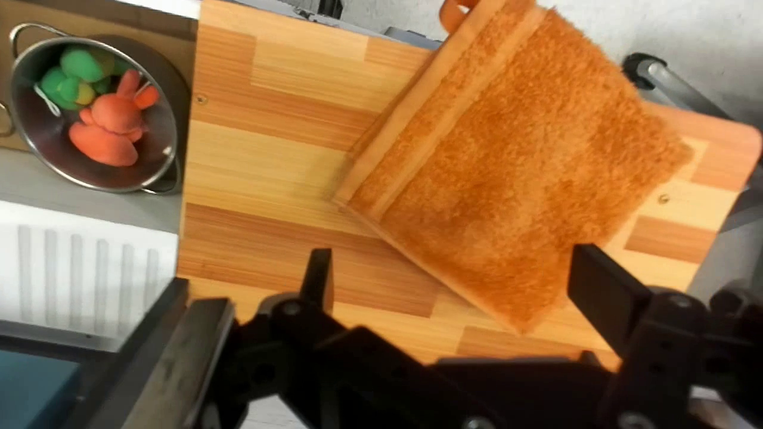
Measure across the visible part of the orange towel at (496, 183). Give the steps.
Actual span ~ 17.5 cm
Opposite edges: (425, 269), (604, 56)
Apparent span = sqrt((604 - 425)**2 + (269 - 56)**2) = 278 px
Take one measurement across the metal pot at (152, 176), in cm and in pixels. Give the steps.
Actual span ~ 11.8 cm
Opposite edges: (83, 185), (106, 35)
Apparent span = sqrt((106 - 83)**2 + (185 - 35)**2) = 152 px
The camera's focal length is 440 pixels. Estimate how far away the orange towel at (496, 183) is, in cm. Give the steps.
Depth = focal length * actual span / apparent span = 440 * 17.5 / 278 = 27.7 cm
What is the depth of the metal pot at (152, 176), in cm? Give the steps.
Depth = focal length * actual span / apparent span = 440 * 11.8 / 152 = 34.2 cm
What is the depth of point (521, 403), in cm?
8.3
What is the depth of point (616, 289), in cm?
12.8
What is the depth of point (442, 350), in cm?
36.8
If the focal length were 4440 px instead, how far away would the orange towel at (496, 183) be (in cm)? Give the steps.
Depth = focal length * actual span / apparent span = 4440 * 17.5 / 278 = 279.5 cm
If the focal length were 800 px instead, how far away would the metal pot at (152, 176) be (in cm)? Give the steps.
Depth = focal length * actual span / apparent span = 800 * 11.8 / 152 = 62.1 cm
